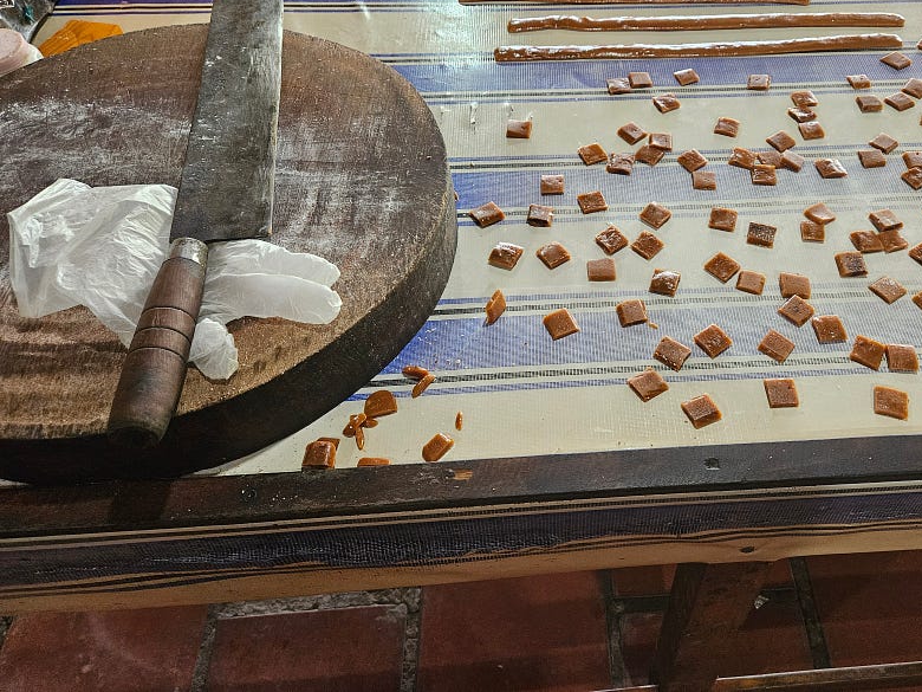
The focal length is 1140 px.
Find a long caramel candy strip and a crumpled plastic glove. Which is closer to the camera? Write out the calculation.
Long caramel candy strip: at (699, 47), depth ~ 110.6 cm
Crumpled plastic glove: at (131, 254), depth ~ 72.2 cm
Compare the depths: 72.2 < 110.6
Answer: crumpled plastic glove
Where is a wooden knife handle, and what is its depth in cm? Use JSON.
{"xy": [158, 349], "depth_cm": 63.6}
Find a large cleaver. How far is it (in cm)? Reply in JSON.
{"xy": [207, 198], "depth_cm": 75.8}
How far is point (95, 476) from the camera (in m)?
0.702
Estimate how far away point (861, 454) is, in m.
0.746
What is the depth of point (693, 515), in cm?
75.0
